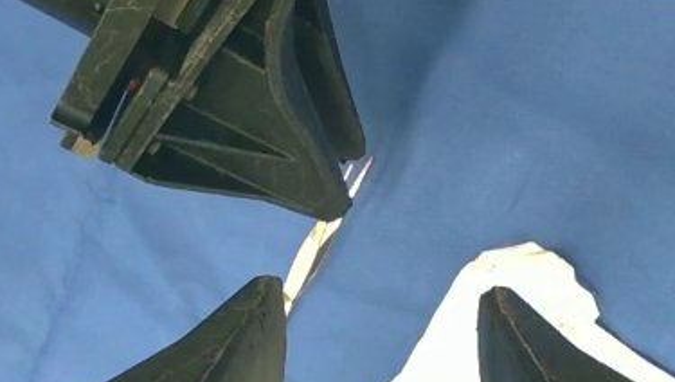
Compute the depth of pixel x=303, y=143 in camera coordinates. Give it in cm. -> about 24.7 cm
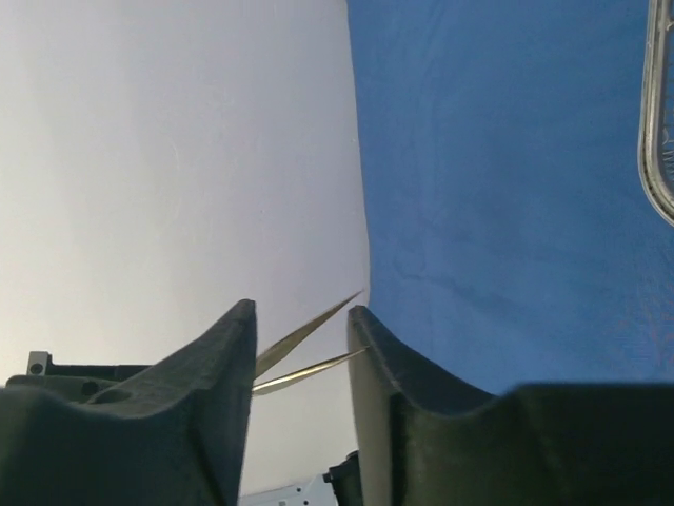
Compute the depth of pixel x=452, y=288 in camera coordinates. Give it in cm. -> about 48.4 cm
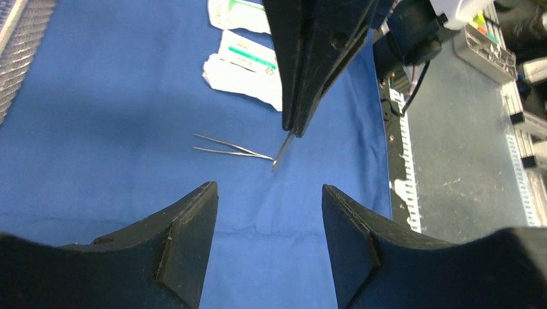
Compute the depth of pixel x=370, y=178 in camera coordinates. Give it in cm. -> about 40.3 cm
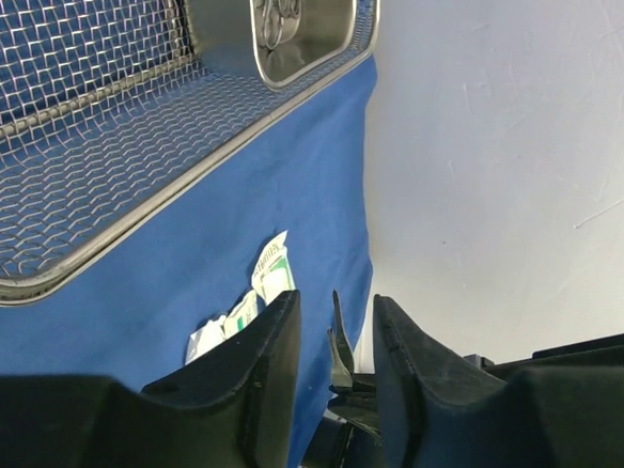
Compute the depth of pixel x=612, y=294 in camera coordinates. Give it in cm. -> about 64.5 cm
